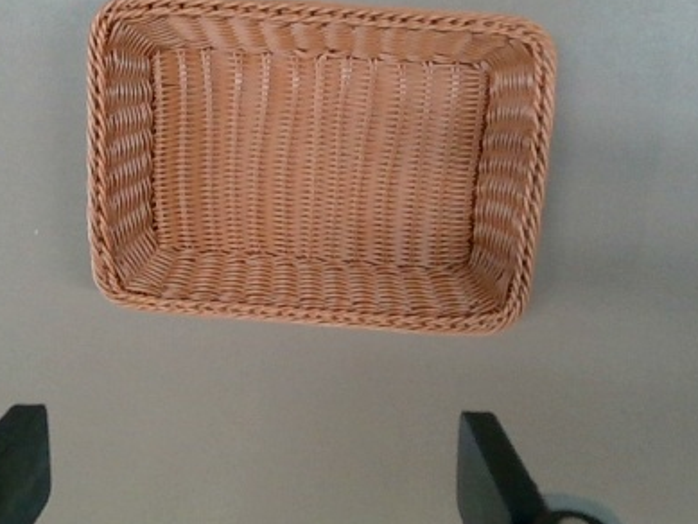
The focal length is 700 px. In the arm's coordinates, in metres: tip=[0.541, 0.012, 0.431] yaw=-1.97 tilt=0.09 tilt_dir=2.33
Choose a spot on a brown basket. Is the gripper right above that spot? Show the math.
Brown basket: at (320, 17)
Spot straight below the gripper: (304, 173)
Offset right in the image ≈ 0.016 m
Offset up in the image ≈ 0.125 m
Image right, in the arm's axes = (cos(yaw), sin(yaw)) = (cos(-1.97), sin(-1.97)) = (-0.389, -0.921)
Image up, in the arm's axes = (-sin(yaw), cos(yaw)) = (0.921, -0.389)
Move = offset right · image right + offset up · image up = 0.016 · (-0.389, -0.921) + 0.125 · (0.921, -0.389) = (0.109, -0.063) m
Goal = tip + move = (0.541, 0.012) + (0.109, -0.063) = (0.650, -0.051) m
Length of the move = √(0.109² + (-0.063)²) = 0.126 m
Lined up (within 0.02 m)? 0.126 ≥ 0.02, so no
